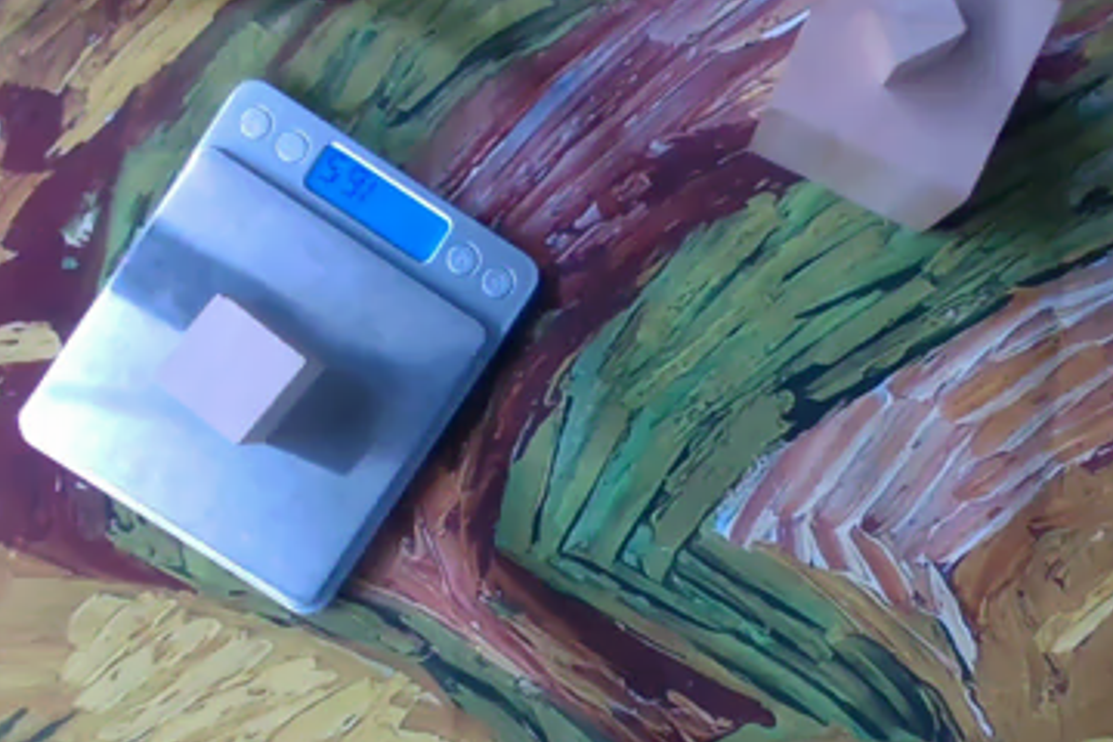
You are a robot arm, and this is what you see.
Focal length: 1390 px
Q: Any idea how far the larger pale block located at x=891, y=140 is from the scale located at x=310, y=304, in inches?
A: 6.8 in.
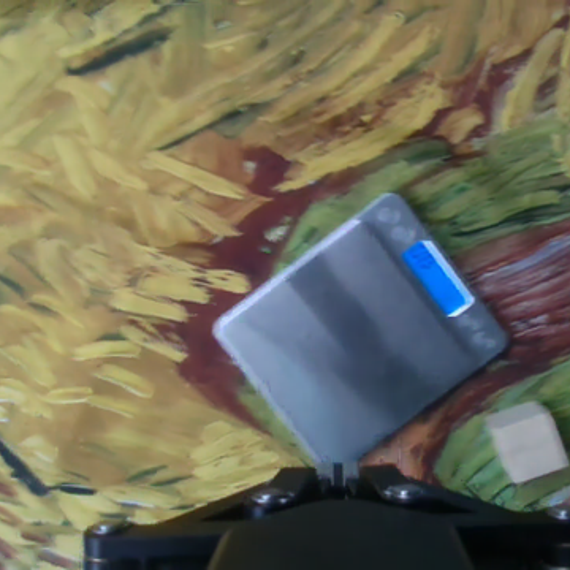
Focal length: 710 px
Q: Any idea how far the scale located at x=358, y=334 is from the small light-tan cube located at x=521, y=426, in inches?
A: 3.8 in.
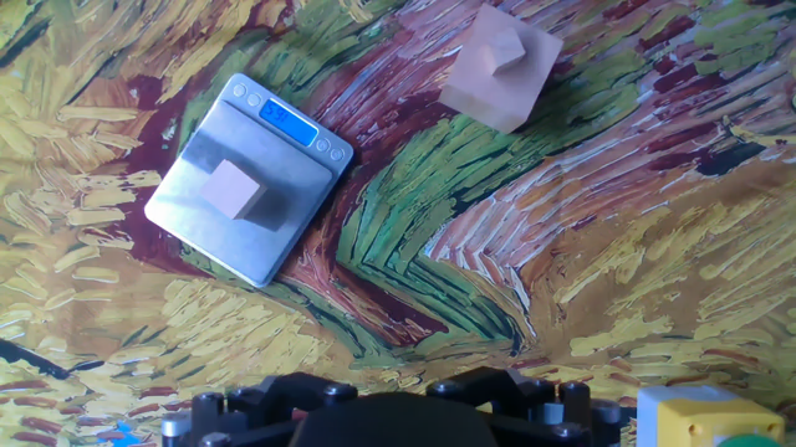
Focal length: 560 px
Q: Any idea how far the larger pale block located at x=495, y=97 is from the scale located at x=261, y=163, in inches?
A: 6.8 in.
